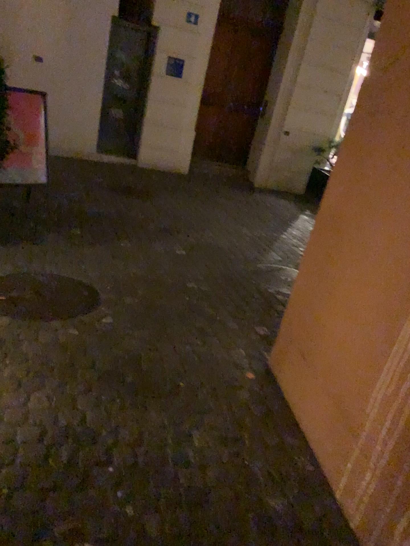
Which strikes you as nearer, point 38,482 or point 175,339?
point 38,482

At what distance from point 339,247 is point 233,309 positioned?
4.32ft

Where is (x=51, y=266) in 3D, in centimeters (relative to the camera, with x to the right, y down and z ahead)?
(-110, 0, 328)

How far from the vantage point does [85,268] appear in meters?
3.36

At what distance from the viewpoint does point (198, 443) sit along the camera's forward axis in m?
1.90

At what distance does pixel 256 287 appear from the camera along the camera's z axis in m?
3.69

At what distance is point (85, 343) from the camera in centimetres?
240

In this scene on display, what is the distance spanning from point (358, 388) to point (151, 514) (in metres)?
0.87

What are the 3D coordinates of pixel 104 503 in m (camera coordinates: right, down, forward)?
(-0.34, 0.81, 1.55)

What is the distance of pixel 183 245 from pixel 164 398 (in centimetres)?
239

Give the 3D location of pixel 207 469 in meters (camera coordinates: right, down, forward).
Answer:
(0.01, 0.79, 1.78)

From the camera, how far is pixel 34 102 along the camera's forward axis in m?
3.46

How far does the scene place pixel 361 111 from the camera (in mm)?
1992

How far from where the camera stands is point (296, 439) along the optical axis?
206cm

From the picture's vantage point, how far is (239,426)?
205 cm

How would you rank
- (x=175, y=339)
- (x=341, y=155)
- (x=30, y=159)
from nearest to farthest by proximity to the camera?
(x=341, y=155)
(x=175, y=339)
(x=30, y=159)

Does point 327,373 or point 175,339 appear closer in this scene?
point 327,373

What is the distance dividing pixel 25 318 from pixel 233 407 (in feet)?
4.08

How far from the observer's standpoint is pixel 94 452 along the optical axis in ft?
5.71

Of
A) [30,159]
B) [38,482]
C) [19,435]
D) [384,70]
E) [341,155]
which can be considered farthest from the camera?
[30,159]

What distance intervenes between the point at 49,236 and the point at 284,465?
2794 mm

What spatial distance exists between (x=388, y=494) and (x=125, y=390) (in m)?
1.16

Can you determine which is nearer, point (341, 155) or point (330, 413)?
point (330, 413)
